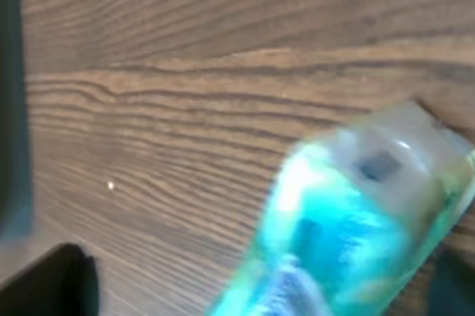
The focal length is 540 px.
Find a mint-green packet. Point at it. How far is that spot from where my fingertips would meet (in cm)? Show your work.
Where the fingertips would meet: pixel (252, 275), depth ≈ 9.5 cm
Mint-green packet: pixel (379, 181), depth ≈ 10.2 cm
Ahead = object depth − fingertip depth = 10.2 − 9.5 = 0.7 cm
Right of the fingertips ≈ 2.4 cm
Down from the fingertips ≈ -1.6 cm
Straight-line distance = √(ahead² + right² + down²) = √(0.7² + 2.4² + (-1.6)²) = 3.0 cm
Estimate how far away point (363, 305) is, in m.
0.104
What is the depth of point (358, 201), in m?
0.099
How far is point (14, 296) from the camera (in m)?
0.073
